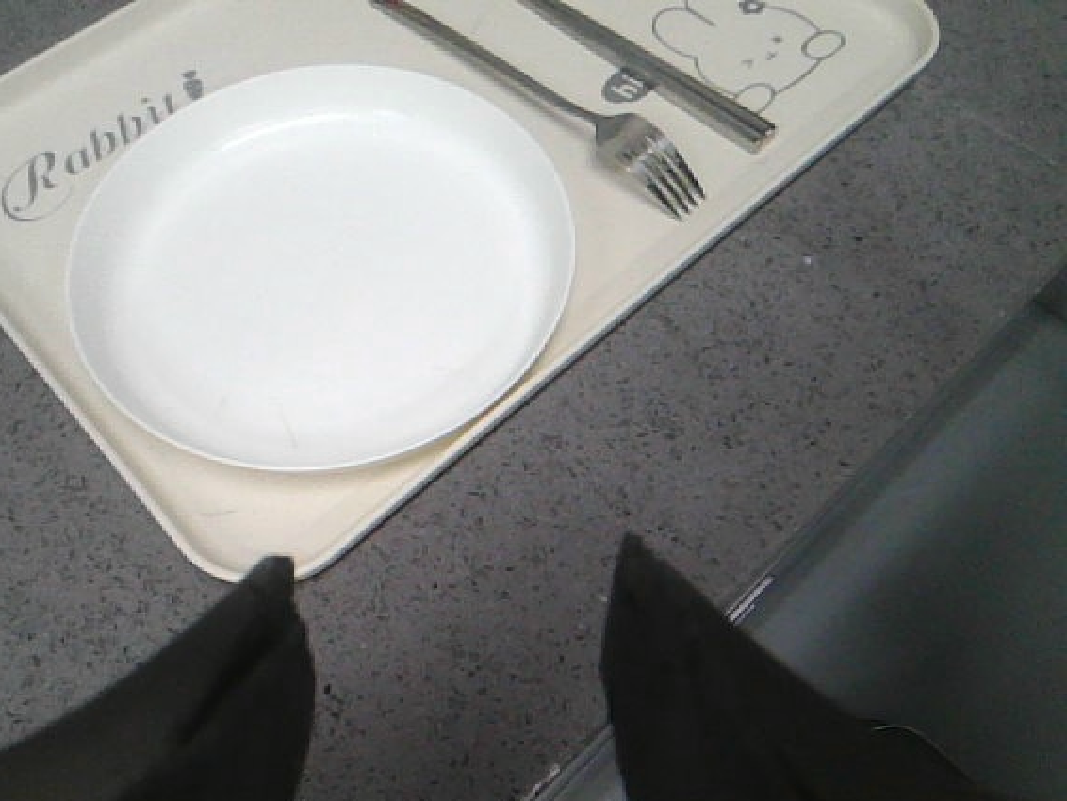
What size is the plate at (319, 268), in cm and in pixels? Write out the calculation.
Real size ≈ 18.2 cm
Edge pixels: (68, 268), (572, 268)
Size in pixels = 572 − 68 = 504 px
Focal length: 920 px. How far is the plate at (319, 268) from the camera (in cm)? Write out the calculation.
Distance = focal length × real size ÷ size in pixels = 920 × 18.2 ÷ 504 = 33.2 cm
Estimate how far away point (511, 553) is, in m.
0.30
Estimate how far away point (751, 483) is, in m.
0.31
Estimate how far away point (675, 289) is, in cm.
34.5
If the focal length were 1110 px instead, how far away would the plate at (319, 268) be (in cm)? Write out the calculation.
Distance = focal length × real size ÷ size in pixels = 1110 × 18.2 ÷ 504 = 40.1 cm
